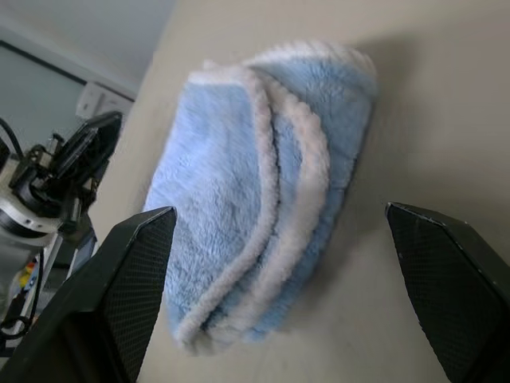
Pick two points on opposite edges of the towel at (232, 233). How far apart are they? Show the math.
Physical size ~ 12.2 cm
Opposite edges: (192, 352), (298, 42)
Apparent size = sqrt((298 - 192)**2 + (352 - 42)**2) = 328 px
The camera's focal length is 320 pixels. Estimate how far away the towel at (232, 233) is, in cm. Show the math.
Distance from the camera = focal length * physical size / apparent size = 320 * 12.2 / 328 = 11.9 cm
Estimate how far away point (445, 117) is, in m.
0.10
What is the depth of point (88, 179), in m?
0.26
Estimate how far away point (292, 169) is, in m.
0.10
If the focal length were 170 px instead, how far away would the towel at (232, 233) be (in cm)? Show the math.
Distance from the camera = focal length * physical size / apparent size = 170 * 12.2 / 328 = 6.3 cm
